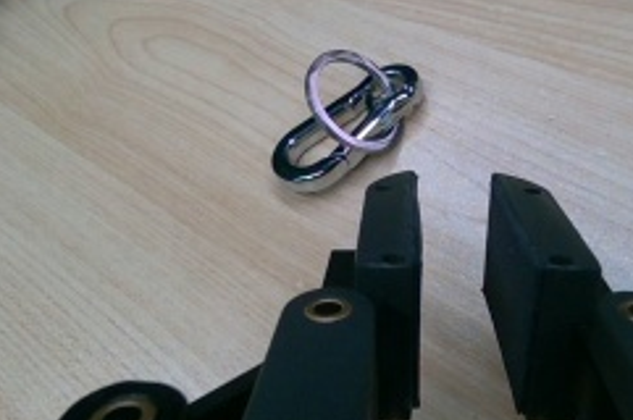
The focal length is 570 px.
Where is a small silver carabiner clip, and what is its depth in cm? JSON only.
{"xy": [384, 98], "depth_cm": 15.7}
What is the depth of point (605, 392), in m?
0.070
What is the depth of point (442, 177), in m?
0.148
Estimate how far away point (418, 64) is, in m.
0.170
